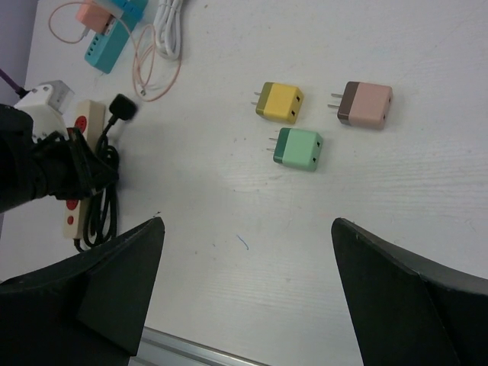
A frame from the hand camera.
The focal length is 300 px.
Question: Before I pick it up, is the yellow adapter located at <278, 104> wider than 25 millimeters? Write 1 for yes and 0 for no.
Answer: 1

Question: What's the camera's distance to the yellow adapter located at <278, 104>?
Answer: approx. 345 millimeters

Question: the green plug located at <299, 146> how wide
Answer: approx. 50 millimeters

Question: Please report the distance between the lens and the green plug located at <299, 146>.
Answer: approx. 326 millimeters

